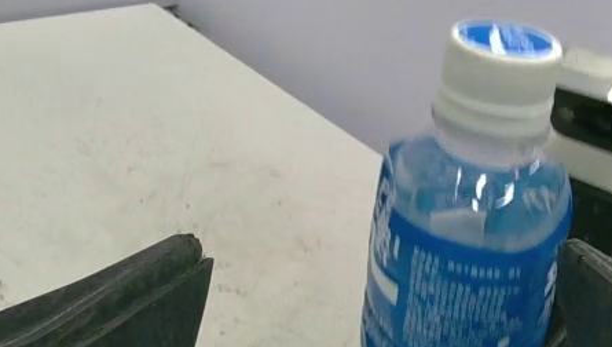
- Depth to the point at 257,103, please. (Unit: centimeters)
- Approximately 85.6 centimeters.
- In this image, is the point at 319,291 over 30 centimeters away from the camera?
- Yes.
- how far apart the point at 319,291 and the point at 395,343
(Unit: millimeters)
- Approximately 436 millimeters.
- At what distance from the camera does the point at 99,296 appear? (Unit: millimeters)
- Approximately 107 millimeters.
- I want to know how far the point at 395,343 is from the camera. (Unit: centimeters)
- Approximately 17.8 centimeters.
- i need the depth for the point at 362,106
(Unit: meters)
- Approximately 0.914 meters.
